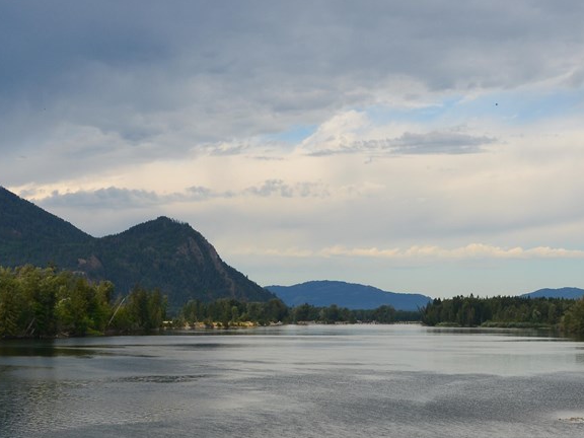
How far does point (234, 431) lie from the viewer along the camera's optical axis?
54.2m

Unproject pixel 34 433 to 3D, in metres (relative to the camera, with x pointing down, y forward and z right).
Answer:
(14.08, 52.66, -16.69)

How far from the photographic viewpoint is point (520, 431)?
179ft

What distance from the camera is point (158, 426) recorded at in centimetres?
5632

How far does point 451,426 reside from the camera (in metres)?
57.4

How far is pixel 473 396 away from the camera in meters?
76.6

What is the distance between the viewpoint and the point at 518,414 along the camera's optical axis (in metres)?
63.7

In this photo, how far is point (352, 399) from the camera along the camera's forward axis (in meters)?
74.2

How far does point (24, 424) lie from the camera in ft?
185

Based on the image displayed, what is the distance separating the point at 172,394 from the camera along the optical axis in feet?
250
